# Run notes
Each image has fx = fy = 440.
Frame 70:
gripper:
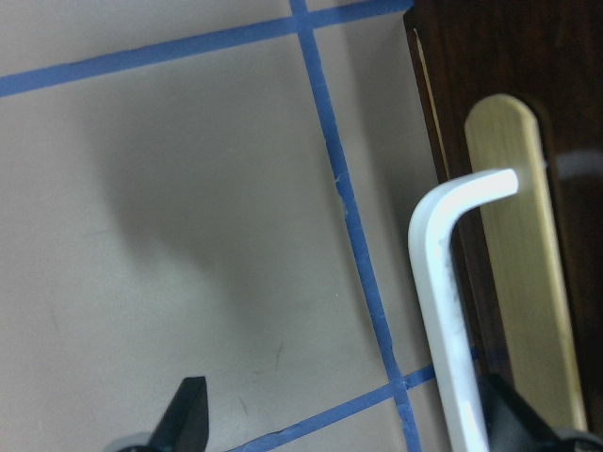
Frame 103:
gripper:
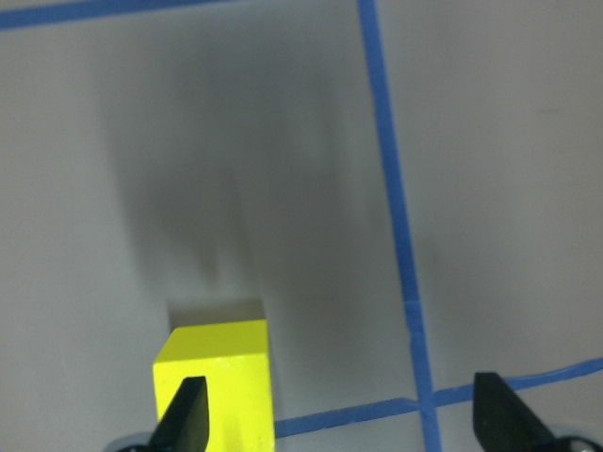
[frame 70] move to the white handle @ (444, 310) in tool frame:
5 cm right, then 2 cm up, then 3 cm forward
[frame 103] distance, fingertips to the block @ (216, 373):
6 cm
